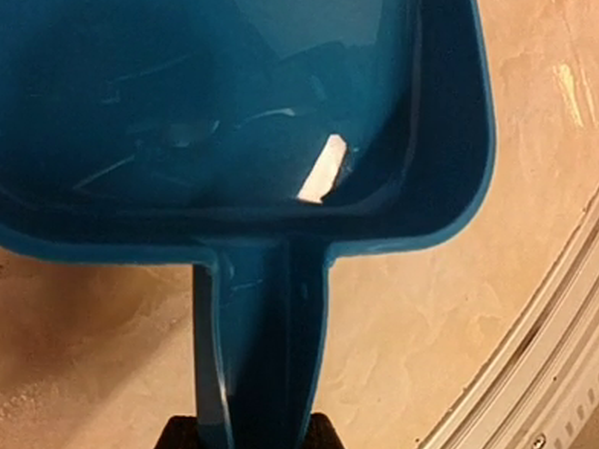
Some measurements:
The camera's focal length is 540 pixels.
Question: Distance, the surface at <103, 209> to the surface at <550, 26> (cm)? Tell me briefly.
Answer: Taking depth into account, the surface at <103, 209> and the surface at <550, 26> are 17.1 centimetres apart.

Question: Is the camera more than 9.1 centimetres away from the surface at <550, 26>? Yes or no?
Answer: Yes

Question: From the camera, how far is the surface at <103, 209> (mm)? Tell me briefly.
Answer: In this image, the depth of the surface at <103, 209> is roughly 97 millimetres.

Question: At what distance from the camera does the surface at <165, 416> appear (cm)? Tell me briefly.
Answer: The surface at <165, 416> lies at roughly 13.1 centimetres from the camera.

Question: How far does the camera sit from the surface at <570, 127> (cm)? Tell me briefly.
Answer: From where the picture was taken, the surface at <570, 127> is about 19.8 centimetres away.

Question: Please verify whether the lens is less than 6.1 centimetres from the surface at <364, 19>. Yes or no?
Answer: No

